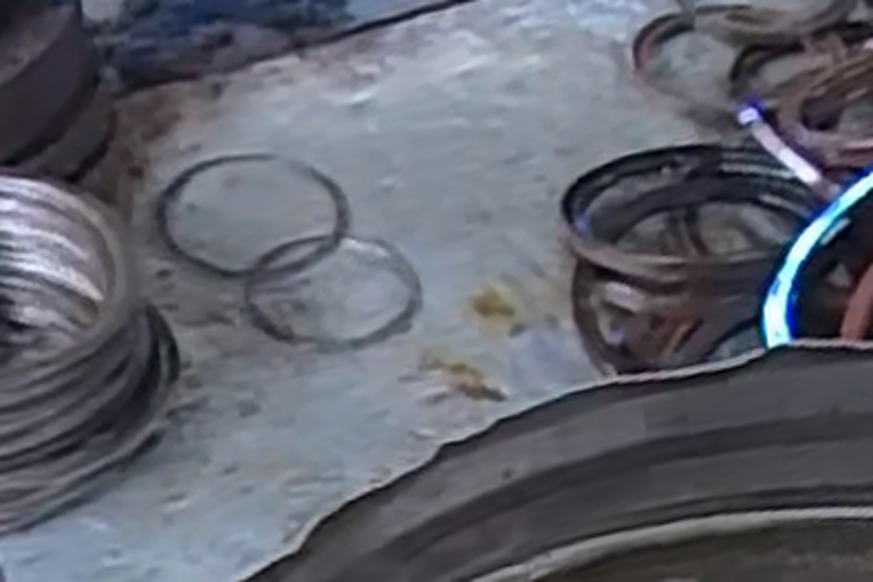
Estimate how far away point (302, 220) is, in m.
1.164
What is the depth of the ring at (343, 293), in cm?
111.5
